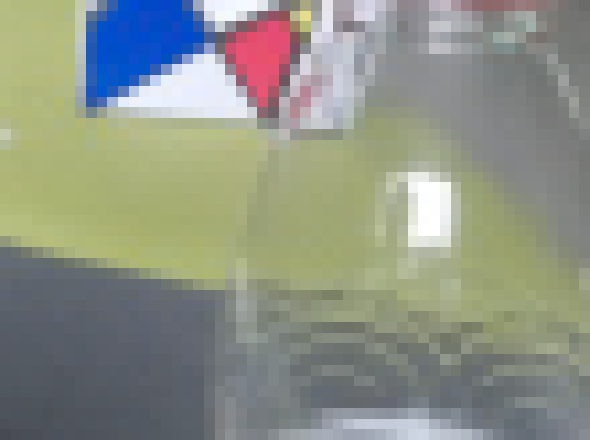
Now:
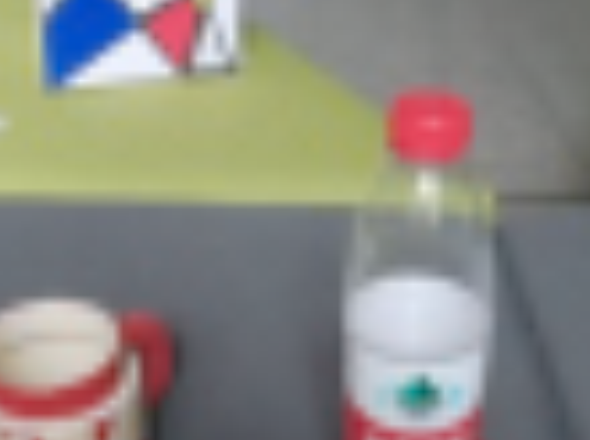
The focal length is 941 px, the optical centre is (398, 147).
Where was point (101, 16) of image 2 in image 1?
[166, 23]
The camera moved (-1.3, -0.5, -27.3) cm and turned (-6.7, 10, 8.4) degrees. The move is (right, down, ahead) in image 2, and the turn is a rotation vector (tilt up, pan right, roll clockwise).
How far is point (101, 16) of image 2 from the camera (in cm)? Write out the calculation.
Match in image 1: (166, 23)
Lens distortion: too large to triangulate
Depth by eye ≈ 92.0 cm
